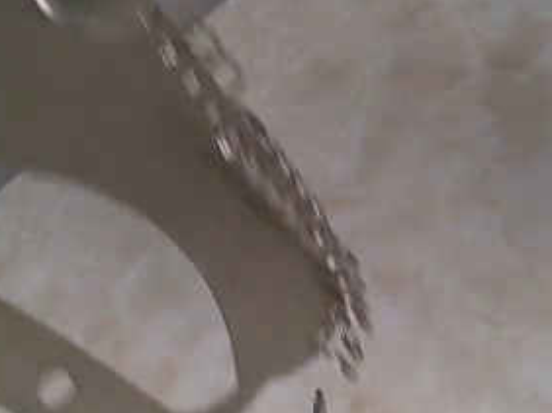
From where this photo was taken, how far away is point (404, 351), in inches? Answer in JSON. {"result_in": 14.7}
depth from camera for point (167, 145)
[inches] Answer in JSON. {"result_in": 5.5}
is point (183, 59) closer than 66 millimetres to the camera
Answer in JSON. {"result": false}
